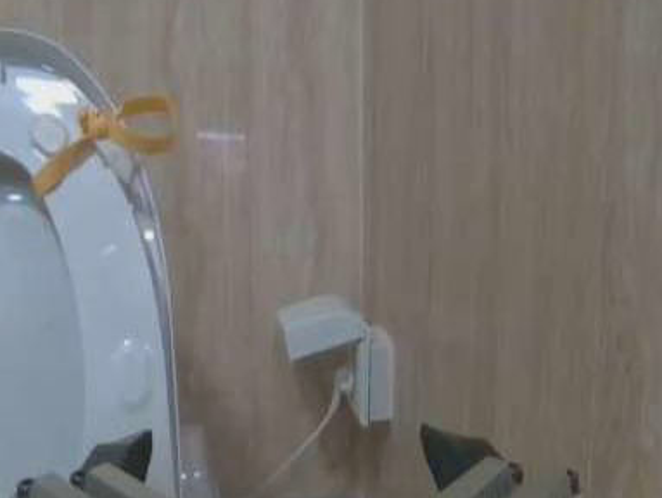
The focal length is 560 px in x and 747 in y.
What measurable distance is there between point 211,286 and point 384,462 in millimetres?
330

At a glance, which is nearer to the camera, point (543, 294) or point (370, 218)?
point (543, 294)

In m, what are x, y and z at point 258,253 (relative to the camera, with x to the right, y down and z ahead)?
(-0.118, 0.005, 0.883)

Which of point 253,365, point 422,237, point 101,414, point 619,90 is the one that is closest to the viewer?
point 619,90

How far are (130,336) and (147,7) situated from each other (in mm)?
466

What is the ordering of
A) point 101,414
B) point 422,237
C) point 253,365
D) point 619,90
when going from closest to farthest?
point 619,90, point 101,414, point 422,237, point 253,365

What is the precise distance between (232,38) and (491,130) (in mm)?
473

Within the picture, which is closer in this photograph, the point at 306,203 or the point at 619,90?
the point at 619,90

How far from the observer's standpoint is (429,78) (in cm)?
66.9

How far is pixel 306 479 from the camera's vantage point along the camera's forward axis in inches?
34.92

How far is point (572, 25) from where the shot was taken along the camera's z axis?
0.43 meters

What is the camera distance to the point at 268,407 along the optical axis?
34.85 inches

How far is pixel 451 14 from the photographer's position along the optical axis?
61.2 cm

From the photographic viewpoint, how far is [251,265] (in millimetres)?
881

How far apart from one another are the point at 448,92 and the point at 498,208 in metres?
0.14

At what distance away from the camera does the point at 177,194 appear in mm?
854

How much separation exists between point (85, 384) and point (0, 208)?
7.32 inches

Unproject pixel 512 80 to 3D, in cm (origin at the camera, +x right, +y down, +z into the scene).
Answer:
(15.4, -10.9, 50.5)

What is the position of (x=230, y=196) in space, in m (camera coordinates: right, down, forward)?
(-0.160, -0.063, 0.872)

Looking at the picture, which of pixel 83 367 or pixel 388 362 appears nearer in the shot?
pixel 83 367

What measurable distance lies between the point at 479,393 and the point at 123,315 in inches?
13.77

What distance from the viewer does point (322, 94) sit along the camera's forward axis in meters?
0.90

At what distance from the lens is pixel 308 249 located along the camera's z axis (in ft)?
2.95
